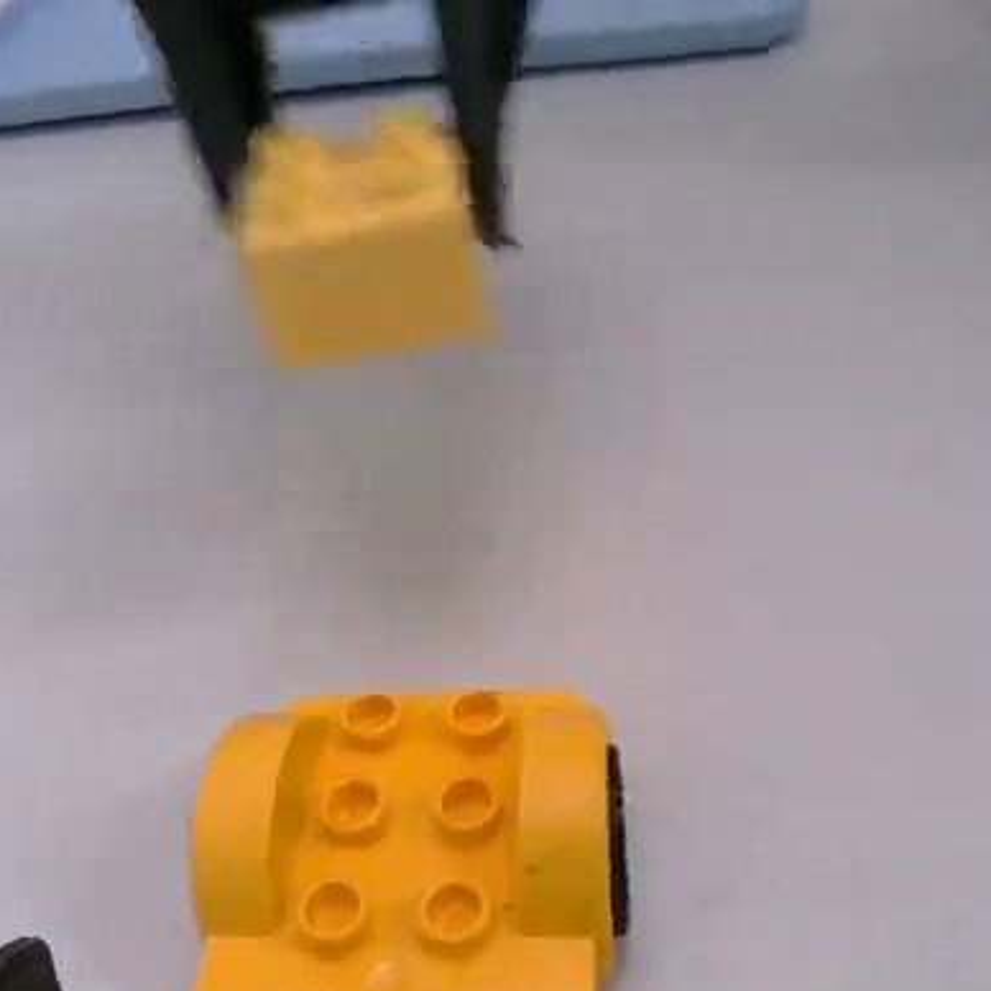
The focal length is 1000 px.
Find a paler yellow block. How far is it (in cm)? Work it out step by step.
Position in the image: (361, 261)
Opposite edges: (243, 255), (467, 219)
Apparent span = sqrt((467 - 243)**2 + (255 - 219)**2) = 227 px
Physical span ~ 2.9 cm
Distance = focal length * physical span / apparent span = 1000 * 2.9 / 227 = 12.8 cm
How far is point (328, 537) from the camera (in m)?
0.219
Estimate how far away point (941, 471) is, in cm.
21.9
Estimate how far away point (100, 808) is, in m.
0.173
